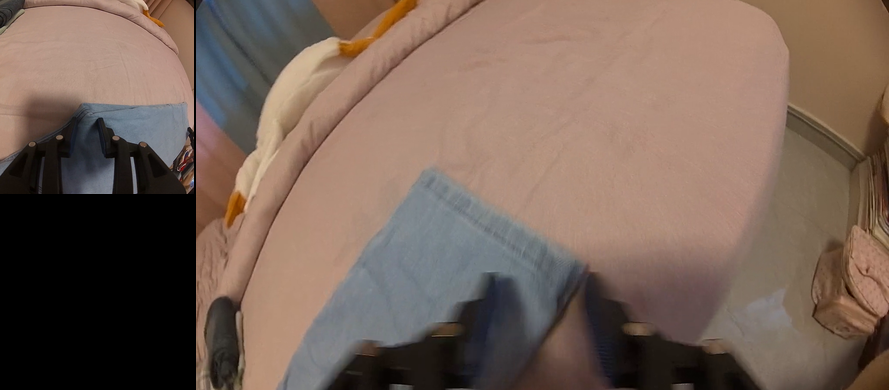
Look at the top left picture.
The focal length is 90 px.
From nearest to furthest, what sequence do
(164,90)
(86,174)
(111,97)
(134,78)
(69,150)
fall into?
(69,150) → (86,174) → (111,97) → (134,78) → (164,90)

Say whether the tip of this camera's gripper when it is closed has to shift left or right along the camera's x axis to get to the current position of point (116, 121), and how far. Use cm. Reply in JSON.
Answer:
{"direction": "right", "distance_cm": 4.0}

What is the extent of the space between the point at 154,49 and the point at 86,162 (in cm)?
46.4

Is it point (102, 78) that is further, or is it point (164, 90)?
point (164, 90)

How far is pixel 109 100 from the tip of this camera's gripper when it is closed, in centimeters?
4.7

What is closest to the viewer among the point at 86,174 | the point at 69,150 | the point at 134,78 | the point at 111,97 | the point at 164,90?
the point at 69,150

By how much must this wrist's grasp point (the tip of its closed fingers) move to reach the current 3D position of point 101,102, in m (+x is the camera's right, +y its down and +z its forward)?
(0.019, -0.028, 0.009)

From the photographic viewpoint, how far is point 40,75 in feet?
0.389

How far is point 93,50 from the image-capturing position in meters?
0.170

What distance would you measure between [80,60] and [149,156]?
6.54 inches

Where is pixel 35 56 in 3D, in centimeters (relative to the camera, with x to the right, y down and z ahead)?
(-10.6, -7.3, 12.5)

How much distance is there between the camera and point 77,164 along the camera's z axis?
9.5cm

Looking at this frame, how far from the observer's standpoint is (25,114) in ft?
0.310

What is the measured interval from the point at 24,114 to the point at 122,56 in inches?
8.76

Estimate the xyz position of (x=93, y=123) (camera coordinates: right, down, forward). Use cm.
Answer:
(-0.4, 3.4, 11.4)

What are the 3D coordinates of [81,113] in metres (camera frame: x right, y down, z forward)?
(-0.019, 0.021, 0.114)

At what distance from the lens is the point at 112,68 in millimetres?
170

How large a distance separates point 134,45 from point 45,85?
27.7cm

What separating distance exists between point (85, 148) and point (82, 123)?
36mm

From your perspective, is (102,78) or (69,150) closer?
(69,150)

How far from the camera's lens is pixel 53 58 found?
0.444 ft

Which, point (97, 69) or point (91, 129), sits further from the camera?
point (97, 69)

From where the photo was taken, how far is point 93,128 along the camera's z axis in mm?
113

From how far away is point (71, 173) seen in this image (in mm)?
88

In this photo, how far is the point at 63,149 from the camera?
0.062 m

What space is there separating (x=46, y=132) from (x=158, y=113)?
211 millimetres

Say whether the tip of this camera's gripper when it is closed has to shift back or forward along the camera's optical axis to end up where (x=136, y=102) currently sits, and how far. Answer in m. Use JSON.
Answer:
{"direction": "forward", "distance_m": 0.035}
